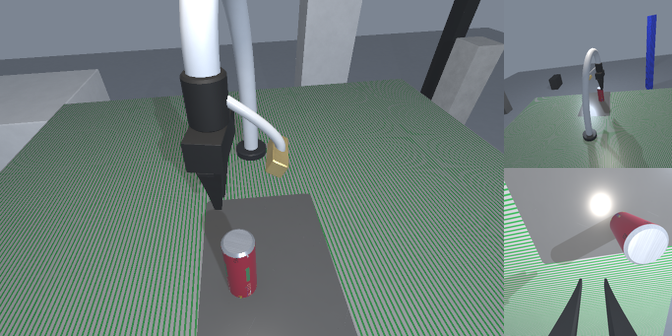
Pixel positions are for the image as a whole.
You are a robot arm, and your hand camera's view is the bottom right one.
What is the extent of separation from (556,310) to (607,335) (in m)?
0.269

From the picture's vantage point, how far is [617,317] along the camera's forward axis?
0.071 m

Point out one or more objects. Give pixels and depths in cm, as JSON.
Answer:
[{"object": "can", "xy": [639, 238], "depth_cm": 11.1}]

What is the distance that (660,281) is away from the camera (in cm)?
30.5

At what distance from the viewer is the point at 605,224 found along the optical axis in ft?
0.779

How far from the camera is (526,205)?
0.758ft

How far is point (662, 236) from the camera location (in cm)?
10.8

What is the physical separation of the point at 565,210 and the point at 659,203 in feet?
0.667

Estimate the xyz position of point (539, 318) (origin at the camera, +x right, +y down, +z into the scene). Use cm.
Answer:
(-18.9, 26.2, 42.1)

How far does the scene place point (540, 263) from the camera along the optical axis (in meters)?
0.299

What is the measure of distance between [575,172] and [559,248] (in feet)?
0.556

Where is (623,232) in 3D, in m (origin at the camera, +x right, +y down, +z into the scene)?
(0.046, -0.025, 0.132)

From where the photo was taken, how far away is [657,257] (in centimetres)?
12.0

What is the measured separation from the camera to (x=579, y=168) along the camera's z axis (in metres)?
0.194
